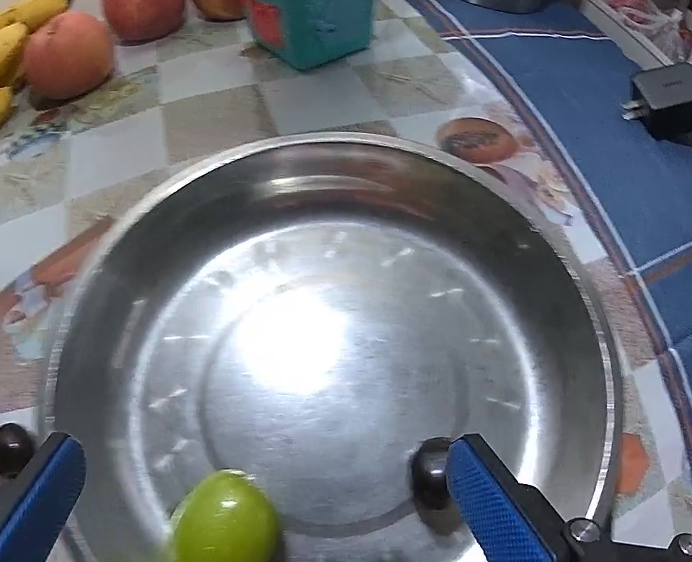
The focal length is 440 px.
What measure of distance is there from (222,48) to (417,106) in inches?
6.10

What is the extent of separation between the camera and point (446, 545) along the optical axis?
15.0 cm

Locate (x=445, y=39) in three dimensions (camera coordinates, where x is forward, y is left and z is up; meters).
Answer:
(0.306, -0.085, 0.188)

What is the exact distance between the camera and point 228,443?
0.17 m

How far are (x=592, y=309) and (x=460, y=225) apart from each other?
7.3 cm

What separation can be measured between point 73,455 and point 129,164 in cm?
19.5

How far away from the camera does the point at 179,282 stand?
194mm

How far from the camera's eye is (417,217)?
0.21 meters

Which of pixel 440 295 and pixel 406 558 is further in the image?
pixel 440 295

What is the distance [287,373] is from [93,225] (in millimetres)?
137

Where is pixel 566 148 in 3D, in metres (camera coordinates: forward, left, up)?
(0.254, -0.147, 0.086)

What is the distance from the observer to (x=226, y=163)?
0.632ft

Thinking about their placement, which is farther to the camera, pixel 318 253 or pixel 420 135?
pixel 420 135

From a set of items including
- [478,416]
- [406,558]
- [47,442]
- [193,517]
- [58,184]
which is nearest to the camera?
[47,442]

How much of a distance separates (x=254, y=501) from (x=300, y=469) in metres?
0.03

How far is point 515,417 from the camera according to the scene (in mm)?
174

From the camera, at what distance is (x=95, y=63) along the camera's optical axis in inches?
9.98

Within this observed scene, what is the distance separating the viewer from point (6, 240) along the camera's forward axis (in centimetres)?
20.7

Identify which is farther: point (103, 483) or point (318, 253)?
point (318, 253)

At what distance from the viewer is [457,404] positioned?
0.584ft

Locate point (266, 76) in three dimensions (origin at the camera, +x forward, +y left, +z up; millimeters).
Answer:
(275, 49, 140)

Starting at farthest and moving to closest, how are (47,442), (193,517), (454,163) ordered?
(454,163) > (193,517) > (47,442)

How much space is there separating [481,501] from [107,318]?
160mm
